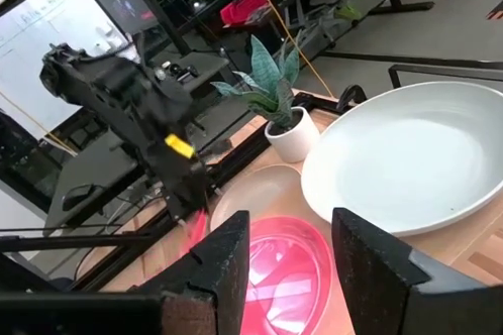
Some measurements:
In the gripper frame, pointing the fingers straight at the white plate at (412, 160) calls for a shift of 14.2 cm right and 5.3 cm down.
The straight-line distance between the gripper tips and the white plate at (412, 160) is 26.1 cm.
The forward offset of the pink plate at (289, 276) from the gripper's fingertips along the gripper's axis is 14.8 cm.
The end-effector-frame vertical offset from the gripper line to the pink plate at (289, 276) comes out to 14.3 cm down.
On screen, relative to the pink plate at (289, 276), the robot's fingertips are higher.
